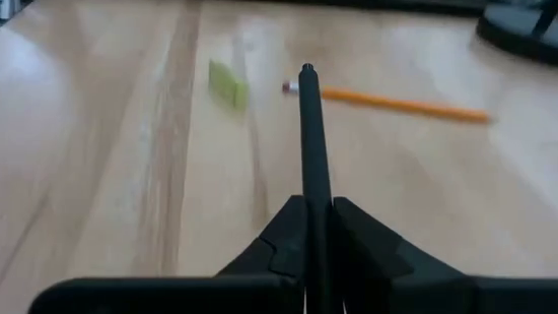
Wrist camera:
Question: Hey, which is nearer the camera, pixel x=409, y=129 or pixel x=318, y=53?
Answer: pixel x=409, y=129

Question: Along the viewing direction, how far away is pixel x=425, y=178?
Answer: about 22.0 cm

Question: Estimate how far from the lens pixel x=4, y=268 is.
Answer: about 14.5 cm

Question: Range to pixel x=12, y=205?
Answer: about 16.9 cm

